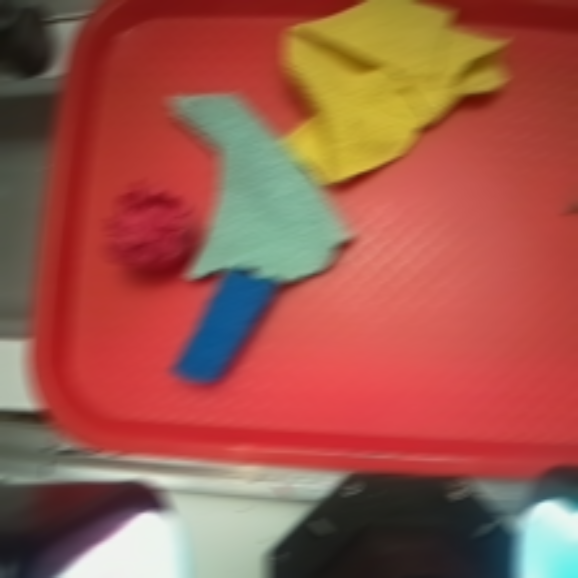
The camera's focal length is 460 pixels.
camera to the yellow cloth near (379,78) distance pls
About 10.8 inches
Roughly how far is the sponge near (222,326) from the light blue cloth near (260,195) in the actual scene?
About 3.4 inches
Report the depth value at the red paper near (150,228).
About 10.0 inches
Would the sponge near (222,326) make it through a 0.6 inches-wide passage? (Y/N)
N
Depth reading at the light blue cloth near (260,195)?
About 11.1 inches
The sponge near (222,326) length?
About 2.8 inches
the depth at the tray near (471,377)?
About 10.9 inches
